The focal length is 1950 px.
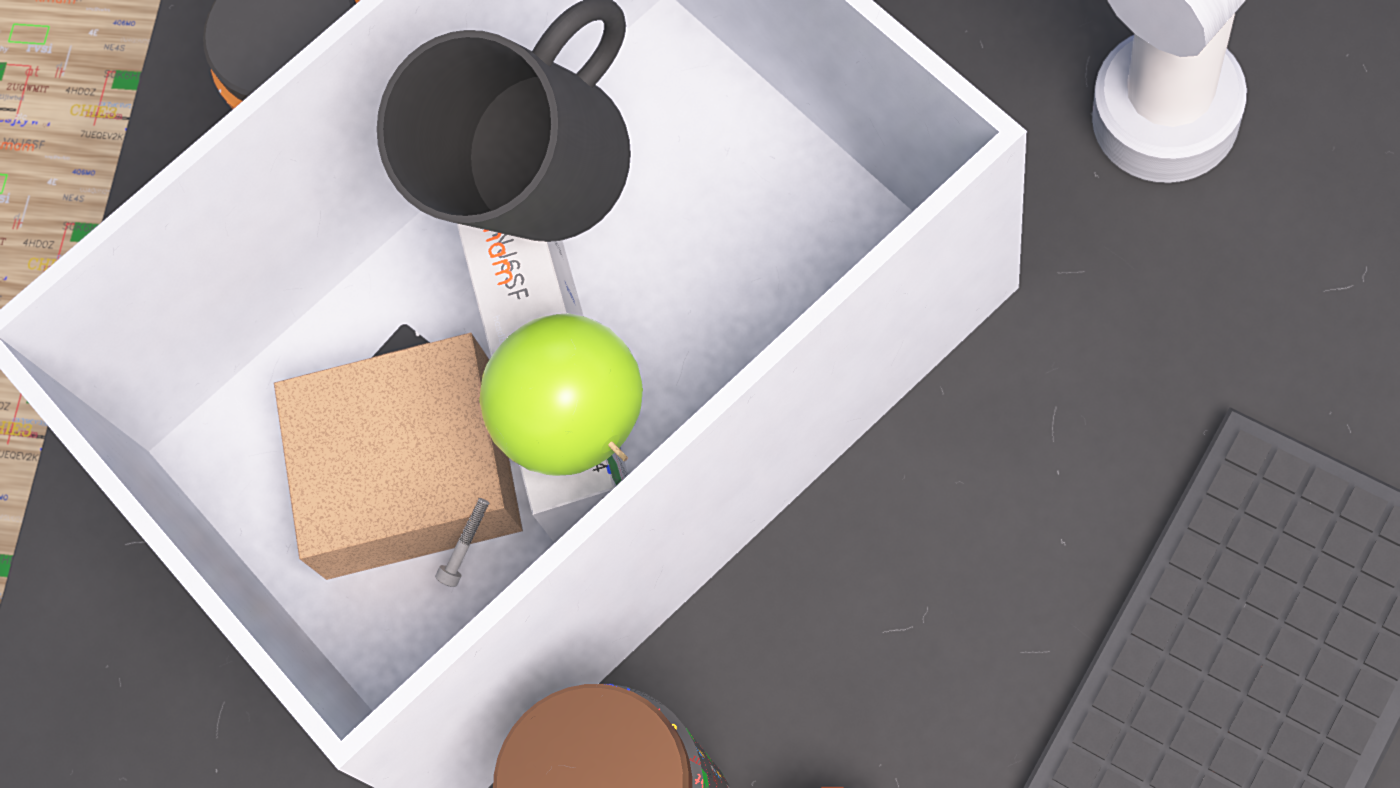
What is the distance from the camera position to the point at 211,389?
100.2cm

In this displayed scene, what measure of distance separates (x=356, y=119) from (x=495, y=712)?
0.947 ft

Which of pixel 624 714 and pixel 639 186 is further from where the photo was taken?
pixel 639 186

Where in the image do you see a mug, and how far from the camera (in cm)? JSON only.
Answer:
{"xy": [498, 130], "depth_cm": 91.1}

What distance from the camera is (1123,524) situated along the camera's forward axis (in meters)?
0.923

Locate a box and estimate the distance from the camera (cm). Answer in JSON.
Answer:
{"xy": [392, 458], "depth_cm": 93.4}

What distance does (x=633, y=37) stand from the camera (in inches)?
41.08

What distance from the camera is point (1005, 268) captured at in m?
0.930

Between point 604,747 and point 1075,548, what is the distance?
0.270 meters

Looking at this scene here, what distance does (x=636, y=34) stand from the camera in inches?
41.09

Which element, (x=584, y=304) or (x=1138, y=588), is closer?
(x=1138, y=588)

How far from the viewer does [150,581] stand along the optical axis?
38.58 inches

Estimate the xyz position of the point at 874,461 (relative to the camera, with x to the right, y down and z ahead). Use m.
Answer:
(0.085, 0.033, 0.950)

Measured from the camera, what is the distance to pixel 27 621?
0.982 metres

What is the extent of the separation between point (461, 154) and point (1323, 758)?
0.473 metres

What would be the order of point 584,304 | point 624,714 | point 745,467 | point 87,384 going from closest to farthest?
point 624,714, point 745,467, point 87,384, point 584,304

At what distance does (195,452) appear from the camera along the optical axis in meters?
0.997

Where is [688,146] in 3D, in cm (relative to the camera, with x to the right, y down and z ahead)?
(-0.6, -12.9, 101.7)

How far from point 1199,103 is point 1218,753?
1.004 feet
